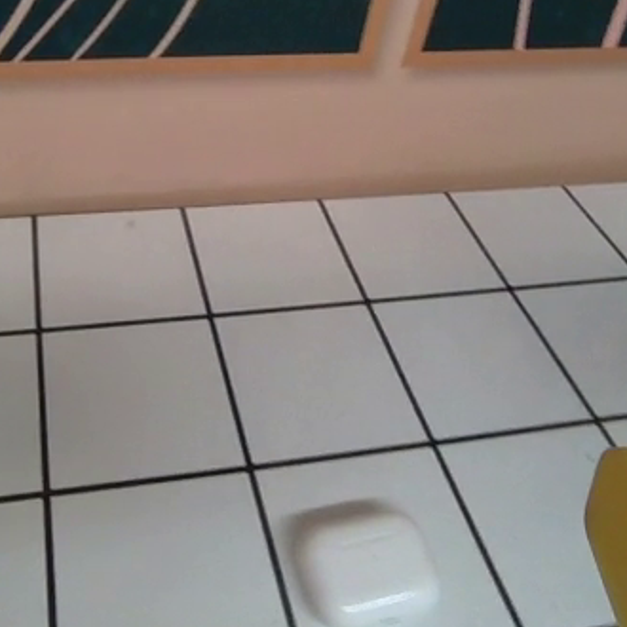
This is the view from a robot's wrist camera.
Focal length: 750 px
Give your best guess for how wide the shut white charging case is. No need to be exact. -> Maybe 6 cm.
